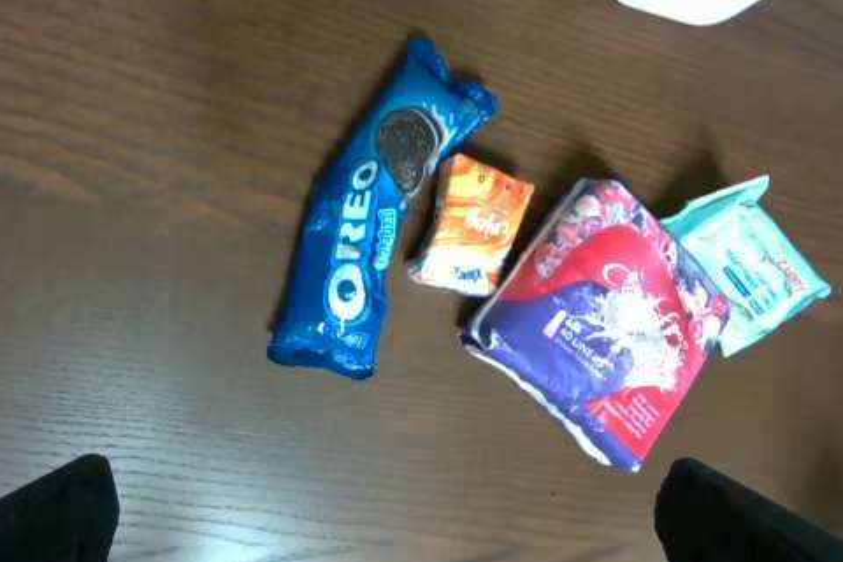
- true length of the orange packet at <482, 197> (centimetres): 7
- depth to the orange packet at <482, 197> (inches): 12
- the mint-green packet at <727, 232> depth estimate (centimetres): 35
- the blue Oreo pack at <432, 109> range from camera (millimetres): 306
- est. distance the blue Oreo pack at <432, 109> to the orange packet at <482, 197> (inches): 2
